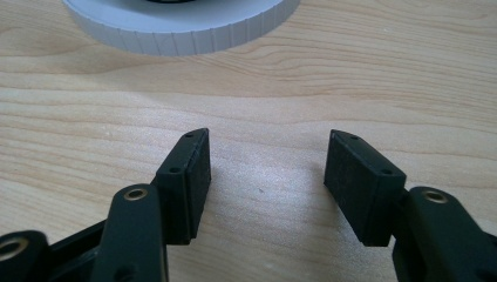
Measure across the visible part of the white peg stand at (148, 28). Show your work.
Actual size: about 11.3 cm
Edge pixels: (82, 28), (273, 28)
Apparent size = 273 - 82 = 191 px
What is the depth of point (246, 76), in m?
0.14
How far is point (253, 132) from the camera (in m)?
0.12
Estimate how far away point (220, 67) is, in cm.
14.0
